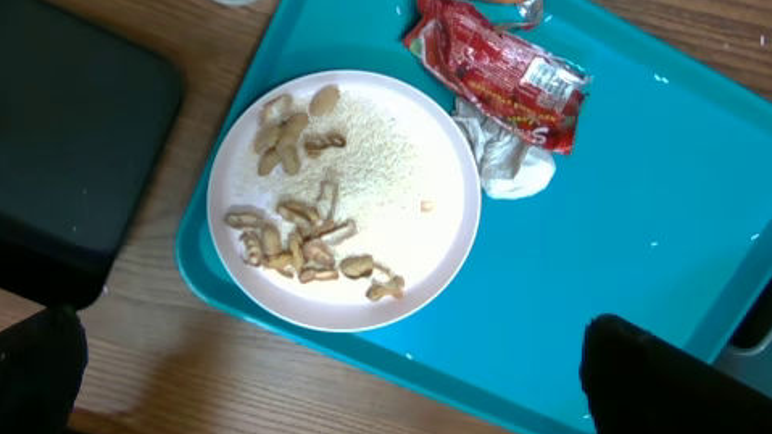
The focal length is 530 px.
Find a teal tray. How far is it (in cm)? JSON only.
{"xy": [658, 231], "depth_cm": 39.4}
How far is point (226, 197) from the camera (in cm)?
36.5
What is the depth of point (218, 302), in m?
0.373
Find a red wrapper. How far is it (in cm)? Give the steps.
Location: (514, 81)
Edge pixels: (420, 24), (575, 119)
Apparent size = √((575 - 420)² + (119 - 24)²) = 182 px
True size ≈ 11.8 cm
Depth = focal length · true size / apparent size = 530 · 11.8 / 182 = 34.4 cm
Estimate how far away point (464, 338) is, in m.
0.406
